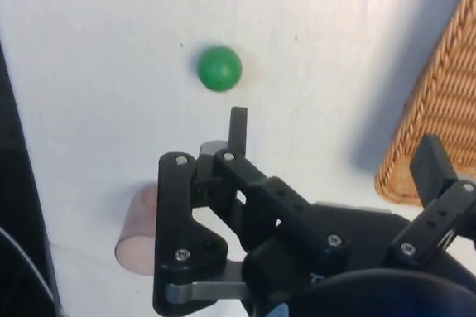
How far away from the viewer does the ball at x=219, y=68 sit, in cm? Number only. 47.8
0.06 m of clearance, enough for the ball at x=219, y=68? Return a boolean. true
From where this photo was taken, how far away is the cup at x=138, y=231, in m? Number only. 0.553
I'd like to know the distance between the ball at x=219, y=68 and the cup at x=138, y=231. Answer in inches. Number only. 7.8
